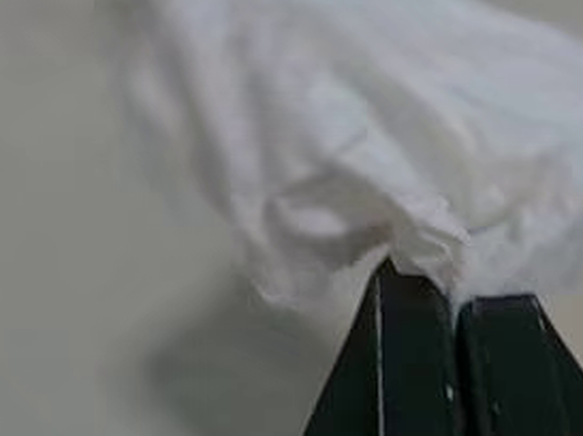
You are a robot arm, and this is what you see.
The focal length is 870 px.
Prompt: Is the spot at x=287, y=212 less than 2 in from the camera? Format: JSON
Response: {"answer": false}

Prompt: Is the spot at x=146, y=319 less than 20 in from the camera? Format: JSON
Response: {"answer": true}

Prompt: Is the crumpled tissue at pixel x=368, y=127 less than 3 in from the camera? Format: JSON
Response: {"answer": false}

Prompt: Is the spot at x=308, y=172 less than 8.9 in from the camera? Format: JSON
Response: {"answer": true}

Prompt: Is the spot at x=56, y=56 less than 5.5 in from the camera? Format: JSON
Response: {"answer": false}

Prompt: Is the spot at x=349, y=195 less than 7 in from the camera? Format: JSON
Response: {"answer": true}

